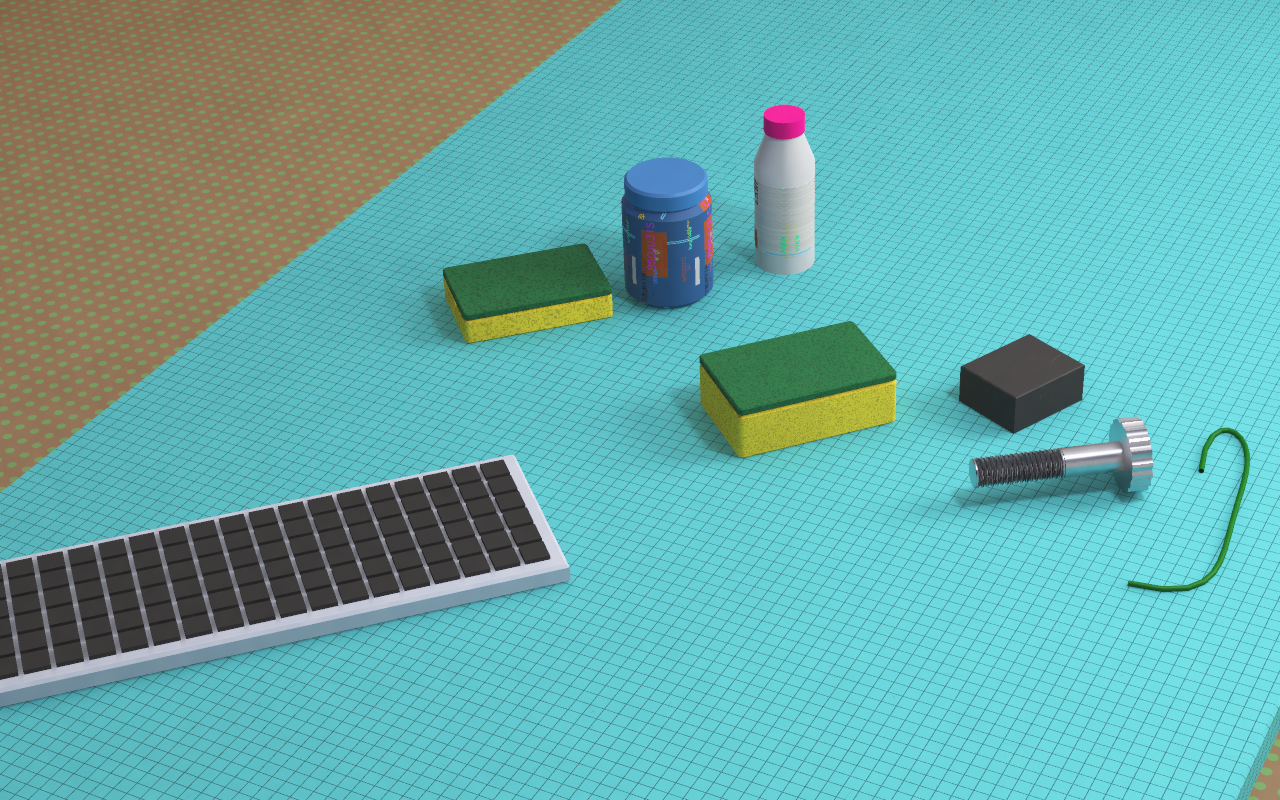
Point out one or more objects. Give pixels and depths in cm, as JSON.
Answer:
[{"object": "jar", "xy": [667, 233], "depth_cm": 170.2}, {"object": "box", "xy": [1021, 383], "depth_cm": 159.0}]

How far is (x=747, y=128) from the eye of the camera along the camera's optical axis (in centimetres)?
198.2

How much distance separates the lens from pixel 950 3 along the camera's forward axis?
2177 mm

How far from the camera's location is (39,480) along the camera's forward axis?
1.59m

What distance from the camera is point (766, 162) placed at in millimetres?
1736

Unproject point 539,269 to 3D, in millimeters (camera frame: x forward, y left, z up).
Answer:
(1747, 73, 95)

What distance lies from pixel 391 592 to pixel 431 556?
4.0 centimetres

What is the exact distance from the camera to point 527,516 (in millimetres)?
1505

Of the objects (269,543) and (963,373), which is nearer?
(269,543)

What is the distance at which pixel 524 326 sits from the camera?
1716mm

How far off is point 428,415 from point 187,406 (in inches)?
6.70

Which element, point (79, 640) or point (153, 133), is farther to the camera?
point (153, 133)

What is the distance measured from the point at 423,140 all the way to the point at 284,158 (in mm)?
221

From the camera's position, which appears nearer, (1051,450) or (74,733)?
(74,733)

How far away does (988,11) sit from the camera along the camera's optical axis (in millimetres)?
2159

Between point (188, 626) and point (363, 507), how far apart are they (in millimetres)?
149

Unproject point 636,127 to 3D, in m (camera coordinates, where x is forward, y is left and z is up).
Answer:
(1.990, 0.003, 0.227)

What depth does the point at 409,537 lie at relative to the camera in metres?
1.49
